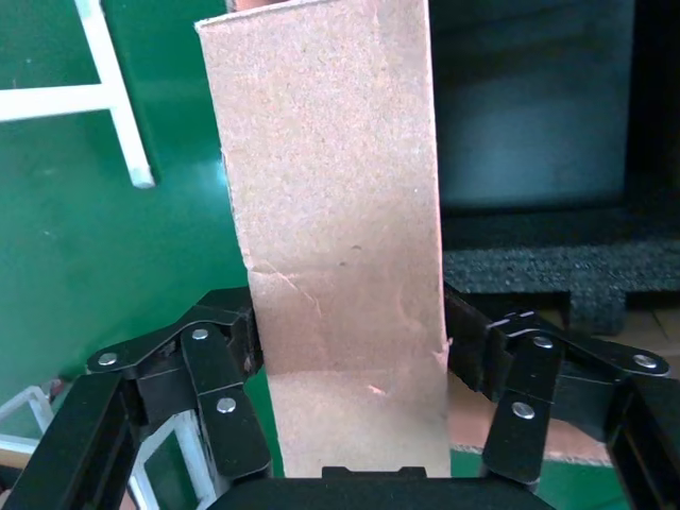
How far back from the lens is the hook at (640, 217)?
I'd need a view that shows the hook, and this one doesn't.
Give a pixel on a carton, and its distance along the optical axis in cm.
(338, 211), 12.5 centimetres
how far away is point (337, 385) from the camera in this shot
14.1 centimetres
